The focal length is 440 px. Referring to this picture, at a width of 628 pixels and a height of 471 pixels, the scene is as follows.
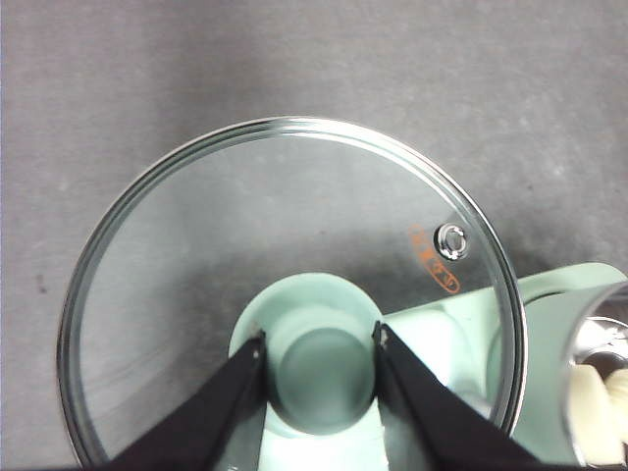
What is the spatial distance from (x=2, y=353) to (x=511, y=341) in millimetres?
365

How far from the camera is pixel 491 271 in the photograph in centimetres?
15.9

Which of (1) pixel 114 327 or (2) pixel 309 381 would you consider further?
(1) pixel 114 327

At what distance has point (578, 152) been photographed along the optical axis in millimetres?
476

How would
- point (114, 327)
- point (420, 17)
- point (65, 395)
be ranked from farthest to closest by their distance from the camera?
point (420, 17), point (114, 327), point (65, 395)

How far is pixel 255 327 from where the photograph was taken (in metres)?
0.125

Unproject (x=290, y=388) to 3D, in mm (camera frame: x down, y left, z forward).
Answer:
(35, 7, 103)

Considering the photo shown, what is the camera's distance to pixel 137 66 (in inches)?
16.09

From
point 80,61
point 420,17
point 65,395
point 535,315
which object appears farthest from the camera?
point 420,17

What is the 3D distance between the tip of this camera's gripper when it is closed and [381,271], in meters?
0.281

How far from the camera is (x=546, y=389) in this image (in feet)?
0.925

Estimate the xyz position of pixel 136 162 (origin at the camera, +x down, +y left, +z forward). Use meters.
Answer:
(-0.064, 0.161, 0.390)

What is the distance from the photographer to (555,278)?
15.42 inches

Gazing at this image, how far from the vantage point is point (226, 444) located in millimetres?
82

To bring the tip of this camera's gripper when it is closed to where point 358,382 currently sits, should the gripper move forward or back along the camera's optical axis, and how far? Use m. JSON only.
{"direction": "back", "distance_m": 0.018}

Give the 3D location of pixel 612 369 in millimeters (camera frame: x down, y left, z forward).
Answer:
(96, -209, 320)

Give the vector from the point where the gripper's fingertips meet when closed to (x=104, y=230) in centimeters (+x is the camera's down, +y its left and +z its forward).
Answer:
(-3.2, 7.0, 1.9)

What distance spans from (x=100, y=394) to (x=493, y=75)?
478 mm

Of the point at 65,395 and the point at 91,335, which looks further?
the point at 91,335

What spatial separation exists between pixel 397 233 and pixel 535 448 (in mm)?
195

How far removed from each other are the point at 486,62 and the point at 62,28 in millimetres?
418

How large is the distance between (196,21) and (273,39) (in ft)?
0.243

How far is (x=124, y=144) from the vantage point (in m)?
0.391

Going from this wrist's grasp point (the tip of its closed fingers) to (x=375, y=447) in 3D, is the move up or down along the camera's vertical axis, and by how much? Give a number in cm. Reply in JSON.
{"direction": "down", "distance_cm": 5.6}

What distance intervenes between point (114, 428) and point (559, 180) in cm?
47.0

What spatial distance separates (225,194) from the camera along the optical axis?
38.9cm

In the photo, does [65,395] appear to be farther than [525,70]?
No
